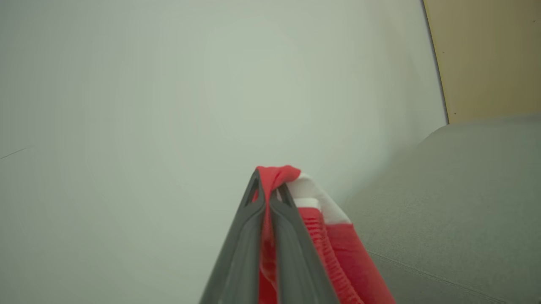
Relative to the camera, the point at column 462, row 228 sits at a depth of 0.412 meters.
Between the point at column 103, row 111 and the point at column 468, row 86, the one lying at greater depth is the point at column 468, row 86.
distance from the point at column 103, row 111 to the point at column 462, row 228 is roughly 0.905 meters
The distance between the camera and the point at column 176, row 19 comes out to 0.647 meters.
The range from the camera to the point at column 433, row 66 is 1.520 meters.
Between the point at column 348, row 20 and the point at column 220, row 76, the one more in the foreground is the point at column 220, row 76.
